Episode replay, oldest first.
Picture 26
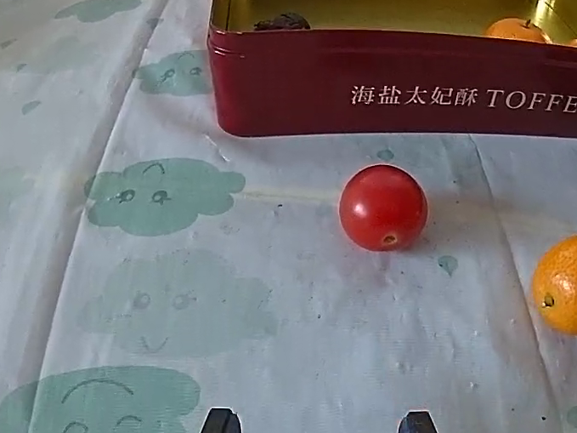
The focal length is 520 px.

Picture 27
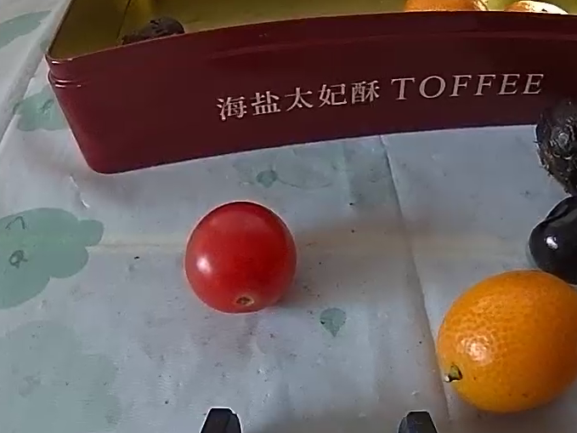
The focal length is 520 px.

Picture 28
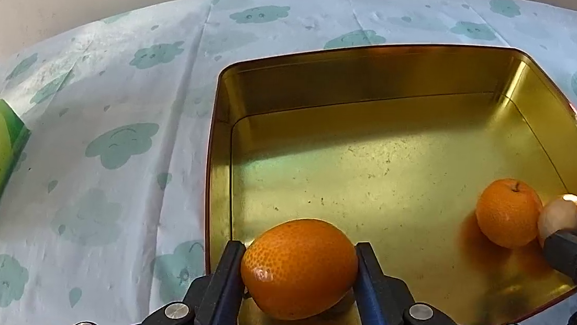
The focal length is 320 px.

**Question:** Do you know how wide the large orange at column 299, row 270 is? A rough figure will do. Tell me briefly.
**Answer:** Approximately 4 cm.

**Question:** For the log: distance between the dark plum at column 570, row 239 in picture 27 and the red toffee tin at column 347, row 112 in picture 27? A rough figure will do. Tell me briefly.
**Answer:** approx 9 cm

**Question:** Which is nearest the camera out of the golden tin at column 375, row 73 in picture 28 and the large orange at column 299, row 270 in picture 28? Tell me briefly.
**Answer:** the large orange

